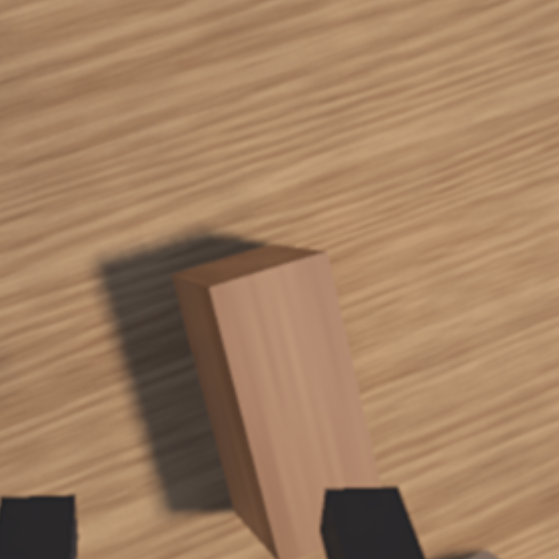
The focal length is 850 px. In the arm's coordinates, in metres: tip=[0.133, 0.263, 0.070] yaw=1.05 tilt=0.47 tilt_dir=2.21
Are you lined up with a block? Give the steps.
Block: at (278, 388)
Where the gripper would land: (106, 388)
Offset right in the image ~ 0.036 m
Offset up in the image ~ 0.006 m
Image right, in the arm's axes = (cos(yaw), sin(yaw)) = (cos(1.05), sin(1.05)) = (0.498, 0.867)
Image up, in the arm's axes = (-sin(yaw), cos(yaw)) = (-0.867, 0.498)
Move = offset right * image right + offset up * image up = 0.036 * (0.498, 0.867) + 0.006 * (-0.867, 0.498) = (0.013, 0.034) m
New position = tip + move = (0.133, 0.263) + (0.013, 0.034) = (0.146, 0.297) m
Length of the move = sqrt(0.013**2 + 0.034**2) = 0.036 m
Lined up (within 0.02 m)? 0.036 >= 0.02, so no
